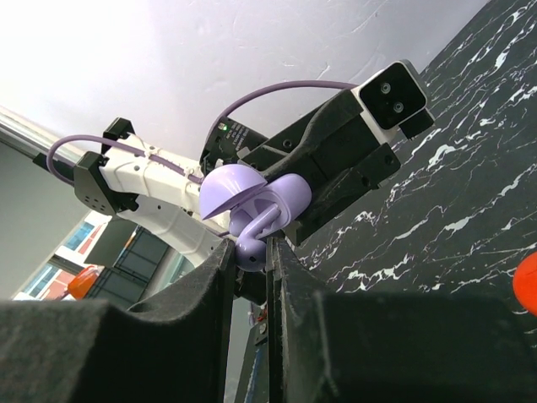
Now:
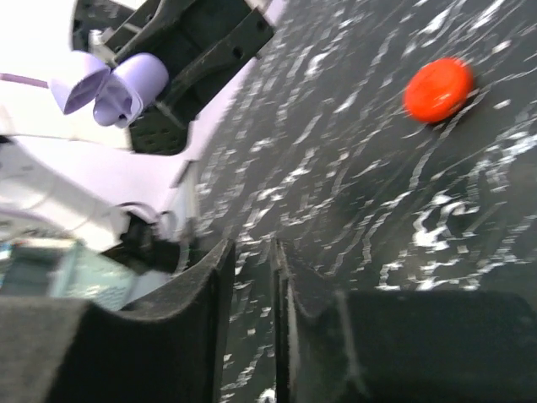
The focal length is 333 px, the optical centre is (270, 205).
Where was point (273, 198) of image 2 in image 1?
[358, 285]
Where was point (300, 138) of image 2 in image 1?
[400, 235]
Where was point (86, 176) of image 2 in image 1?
hidden
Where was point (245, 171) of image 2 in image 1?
[342, 235]
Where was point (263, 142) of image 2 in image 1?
[366, 214]
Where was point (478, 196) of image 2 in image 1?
out of view
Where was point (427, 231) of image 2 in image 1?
out of view
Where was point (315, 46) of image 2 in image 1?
[445, 132]
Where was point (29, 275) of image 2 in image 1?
hidden
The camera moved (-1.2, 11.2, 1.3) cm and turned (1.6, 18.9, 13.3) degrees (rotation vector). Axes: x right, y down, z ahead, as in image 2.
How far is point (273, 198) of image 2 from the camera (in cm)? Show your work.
Match in image 1: (358, 285)
Lens distortion: small
Corrected for the turn = (358, 285) rotated by (-1.6, -18.9, -13.3) degrees = (264, 282)
Disparity in y = 282 - 198 = 84 px
Pixels from centre = 282 - 205 = 77 px
Depth = (focal length * move down - pixels from centre * move ahead) / disparity = (333 * 11.2 - 77 * 1.3) / 84 = (3729.6 - 100.1) / 84 = 3629.5 / 84 = 43.2 cm
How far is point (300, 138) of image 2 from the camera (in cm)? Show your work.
Match in image 1: (400, 235)
Lens distortion: small
Corrected for the turn = (400, 235) rotated by (-1.6, -18.9, -13.3) degrees = (289, 226)
Disparity in y = 226 - 138 = 88 px
Pixels from centre = 226 - 205 = 21 px
Depth = (focal length * move down - pixels from centre * move ahead) / disparity = (333 * 11.2 - 21 * 1.3) / 88 = (3729.6 - 27.3) / 88 = 3702.3 / 88 = 42.1 cm
